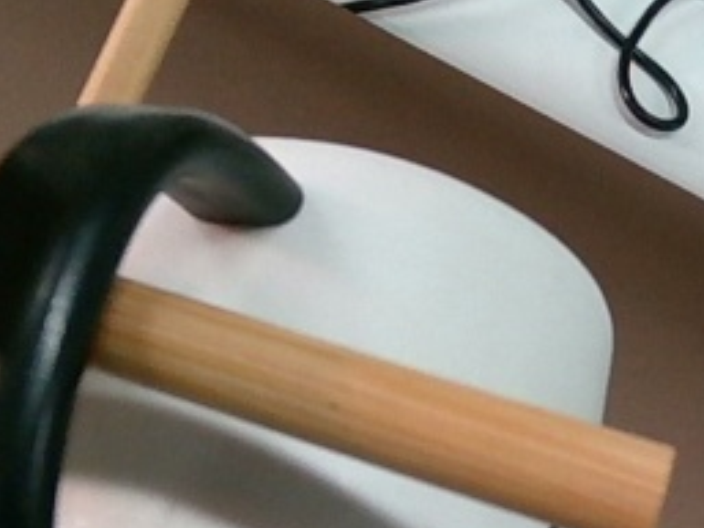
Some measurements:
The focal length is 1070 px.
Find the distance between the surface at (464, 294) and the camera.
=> ~133 mm
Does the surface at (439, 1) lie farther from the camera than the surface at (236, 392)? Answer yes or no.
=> Yes
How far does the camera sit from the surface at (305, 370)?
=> ~96 mm
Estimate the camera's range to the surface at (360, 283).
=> ~129 mm
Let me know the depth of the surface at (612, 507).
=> ~84 mm
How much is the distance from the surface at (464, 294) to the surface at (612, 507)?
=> ~52 mm
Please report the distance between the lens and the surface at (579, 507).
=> ~85 mm
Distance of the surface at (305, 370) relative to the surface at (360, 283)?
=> ~34 mm
